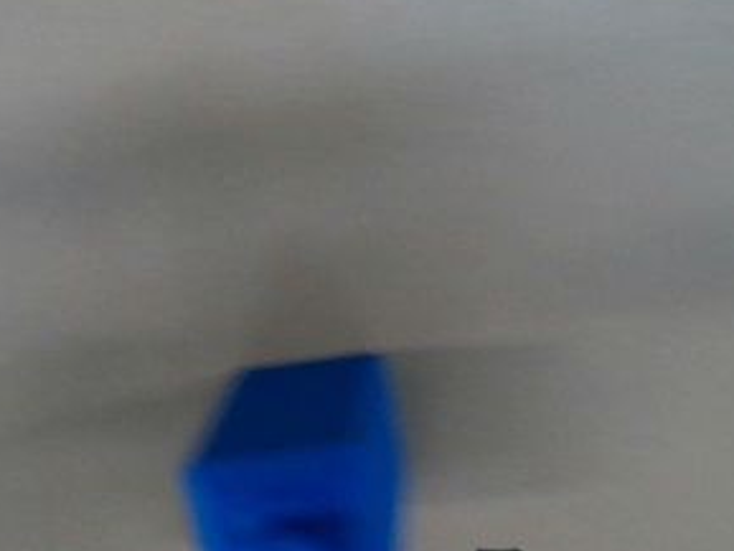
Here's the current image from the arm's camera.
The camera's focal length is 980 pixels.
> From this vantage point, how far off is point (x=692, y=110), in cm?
27.9 centimeters
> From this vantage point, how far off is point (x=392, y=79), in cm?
28.1 centimeters
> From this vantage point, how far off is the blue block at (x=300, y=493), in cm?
24.2 centimeters
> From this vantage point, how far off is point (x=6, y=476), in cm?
32.2 centimeters
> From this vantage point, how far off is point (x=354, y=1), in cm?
27.6 centimeters
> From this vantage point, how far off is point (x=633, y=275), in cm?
29.2 centimeters
